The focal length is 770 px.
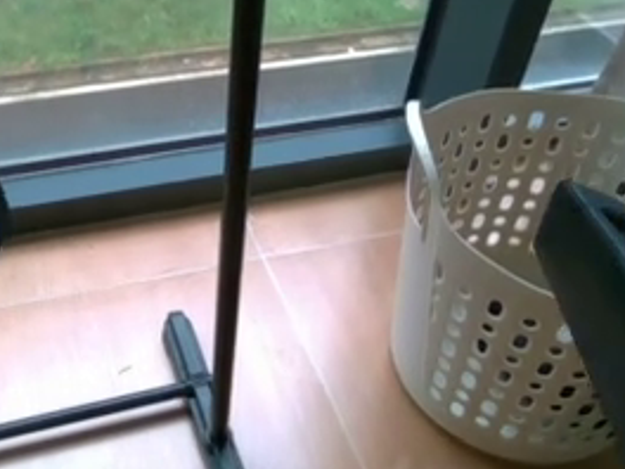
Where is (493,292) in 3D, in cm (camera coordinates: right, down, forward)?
(17.6, 5.8, 80.0)

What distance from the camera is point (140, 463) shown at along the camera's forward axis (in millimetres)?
891

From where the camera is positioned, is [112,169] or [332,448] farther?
[112,169]

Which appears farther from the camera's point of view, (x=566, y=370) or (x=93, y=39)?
(x=93, y=39)

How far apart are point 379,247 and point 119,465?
0.549m

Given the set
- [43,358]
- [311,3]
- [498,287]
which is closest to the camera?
[498,287]

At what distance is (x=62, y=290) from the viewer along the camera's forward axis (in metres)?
1.086

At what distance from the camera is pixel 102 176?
1.199 meters

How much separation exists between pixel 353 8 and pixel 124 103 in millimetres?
392

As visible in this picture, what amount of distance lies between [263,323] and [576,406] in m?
0.421

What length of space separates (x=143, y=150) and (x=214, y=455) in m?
0.551

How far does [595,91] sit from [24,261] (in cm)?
88.4

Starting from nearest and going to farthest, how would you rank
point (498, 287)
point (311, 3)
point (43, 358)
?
point (498, 287)
point (43, 358)
point (311, 3)

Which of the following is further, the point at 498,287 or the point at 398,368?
the point at 398,368

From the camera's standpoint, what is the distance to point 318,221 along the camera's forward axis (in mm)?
1268

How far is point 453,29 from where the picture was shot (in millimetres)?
1229

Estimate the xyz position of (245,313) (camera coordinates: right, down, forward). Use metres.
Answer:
(-0.101, 0.114, 1.105)

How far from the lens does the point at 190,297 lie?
1.109m

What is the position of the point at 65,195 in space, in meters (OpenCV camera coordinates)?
(-0.382, -0.061, 1.148)

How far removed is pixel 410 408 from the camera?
102.6 cm

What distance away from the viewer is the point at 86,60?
1.123 metres

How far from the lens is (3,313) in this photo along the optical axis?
1.036 m

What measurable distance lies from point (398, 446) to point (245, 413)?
0.642ft
